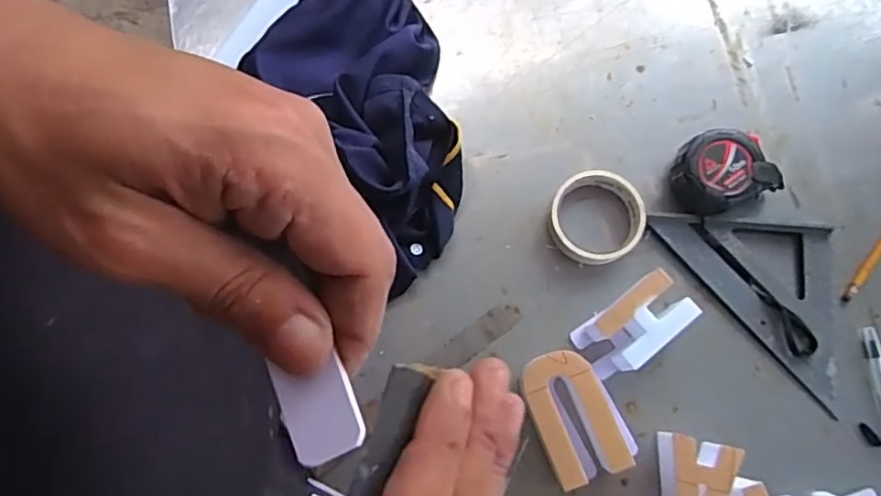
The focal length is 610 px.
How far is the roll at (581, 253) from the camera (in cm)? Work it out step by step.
Endpoints: (547, 218), (646, 217)
Real size ~ 9.9 cm
Size in the image = sqrt((646 - 547)**2 + (218 - 217)**2) = 99 px
Distance from the camera = focal length * real size / size in the image = 610 * 9.9 / 99 = 61.0 cm
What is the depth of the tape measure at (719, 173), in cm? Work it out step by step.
Endpoints: (674, 203), (773, 163)
Real size ~ 10.6 cm
Size in the image = sqrt((773 - 674)**2 + (203 - 163)**2) = 107 px
Distance from the camera = focal length * real size / size in the image = 610 * 10.6 / 107 = 60.4 cm
